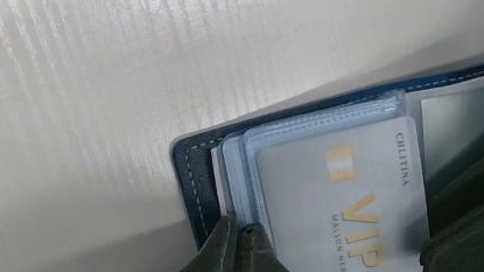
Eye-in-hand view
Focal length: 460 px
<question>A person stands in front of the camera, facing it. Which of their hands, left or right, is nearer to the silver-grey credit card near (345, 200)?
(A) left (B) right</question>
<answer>(A)</answer>
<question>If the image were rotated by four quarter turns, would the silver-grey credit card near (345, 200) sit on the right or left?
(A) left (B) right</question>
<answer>(B)</answer>
